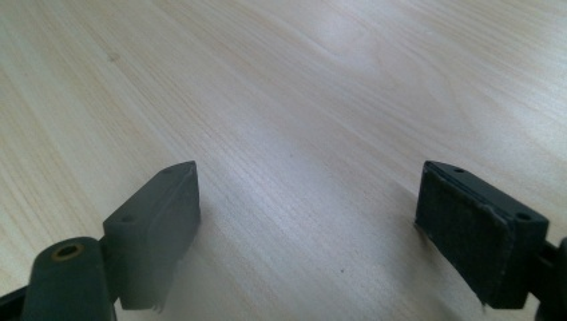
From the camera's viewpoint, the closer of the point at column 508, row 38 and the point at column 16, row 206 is the point at column 16, row 206.
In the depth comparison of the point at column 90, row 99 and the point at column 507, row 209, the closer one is the point at column 507, row 209.
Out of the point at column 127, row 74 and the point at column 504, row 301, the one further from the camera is the point at column 127, row 74.
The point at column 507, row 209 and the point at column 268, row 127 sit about 85 mm from each other.
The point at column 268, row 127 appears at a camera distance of 123 mm.
